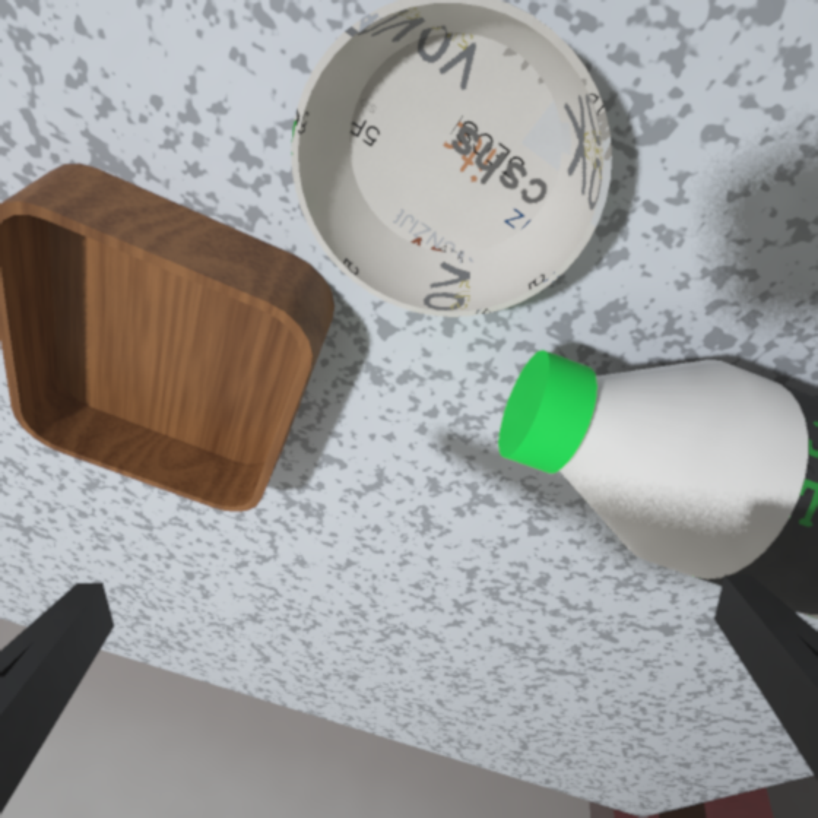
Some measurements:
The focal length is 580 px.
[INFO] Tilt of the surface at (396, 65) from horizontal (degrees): 0 deg
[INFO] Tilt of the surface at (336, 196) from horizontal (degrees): 59 deg
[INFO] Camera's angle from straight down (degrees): 44 deg
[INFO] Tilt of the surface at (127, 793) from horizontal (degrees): 90 deg
